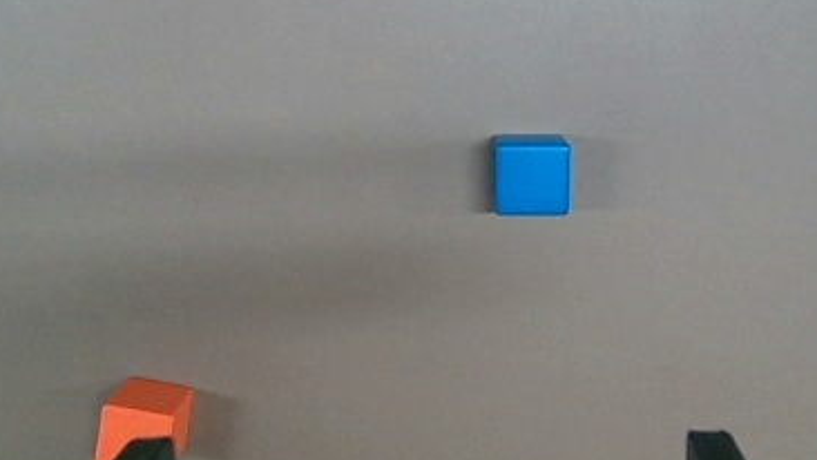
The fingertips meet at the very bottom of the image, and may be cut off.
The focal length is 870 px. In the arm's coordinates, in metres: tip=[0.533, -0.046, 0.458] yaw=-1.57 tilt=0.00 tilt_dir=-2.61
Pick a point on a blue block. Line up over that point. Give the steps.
Blue block: at (532, 179)
Spot straight below the gripper: (468, 141)
Gap right in the image ≈ 0.043 m
Gap up in the image ≈ -0.021 m
Image right, in the arm's axes = (cos(yaw), sin(yaw)) = (cos(-1.57), sin(-1.57)) = (0.001, -1.000)
Image up, in the arm's axes = (-sin(yaw), cos(yaw)) = (1.000, 0.001)
Move = gap right × image right + gap up × image up = 0.043 × (0.001, -1.000) + (-0.021) × (1.000, 0.001) = (-0.021, -0.043) m
Target = tip + move = (0.533, -0.046) + (-0.021, -0.043) = (0.512, -0.089) m
Distance to move = √((-0.021)² + (-0.043)²) = 0.048 m
Lined up before the move (within 0.02 m)? 0.048 ≥ 0.02, so no
